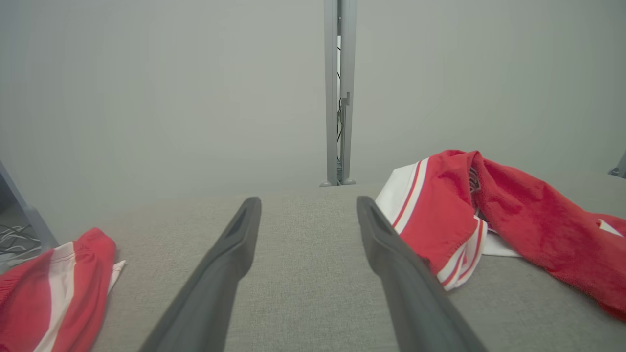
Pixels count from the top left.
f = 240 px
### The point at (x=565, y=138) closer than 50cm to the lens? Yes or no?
no

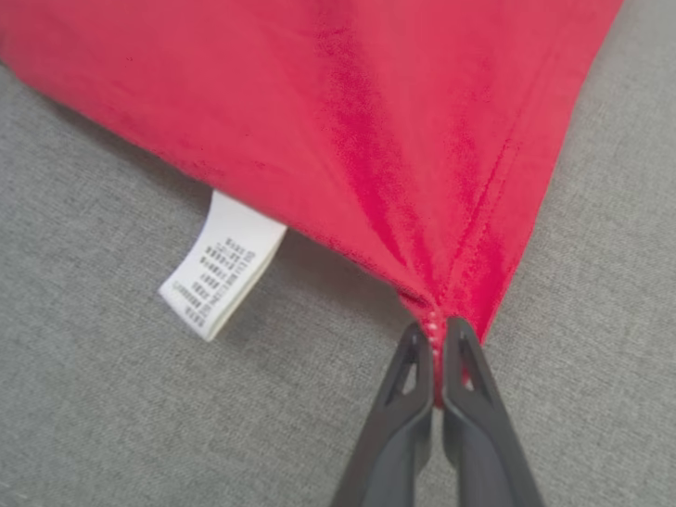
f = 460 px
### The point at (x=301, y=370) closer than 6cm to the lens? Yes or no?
no

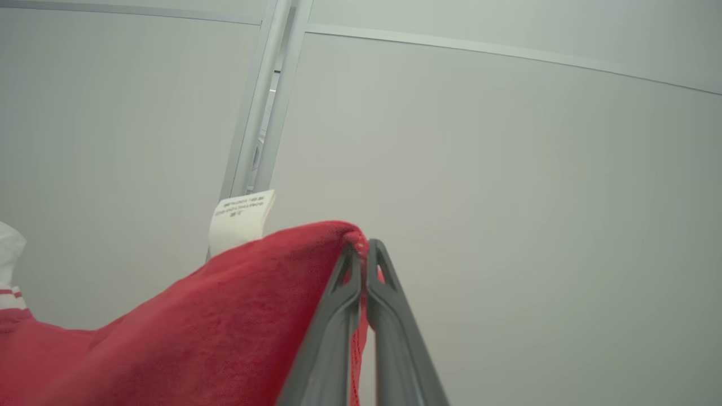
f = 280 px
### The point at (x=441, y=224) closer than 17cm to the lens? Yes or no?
no

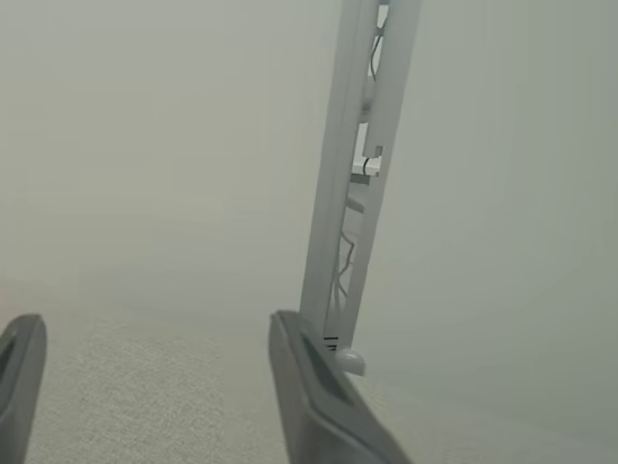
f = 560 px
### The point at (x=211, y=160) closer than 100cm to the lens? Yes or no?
yes

